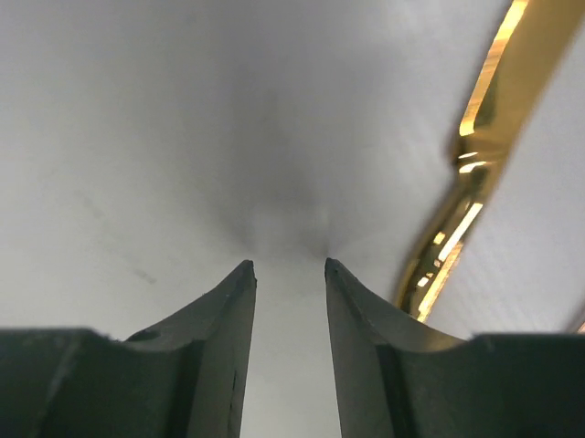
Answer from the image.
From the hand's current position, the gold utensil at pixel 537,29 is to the right.
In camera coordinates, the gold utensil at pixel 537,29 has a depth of 9.7 cm.
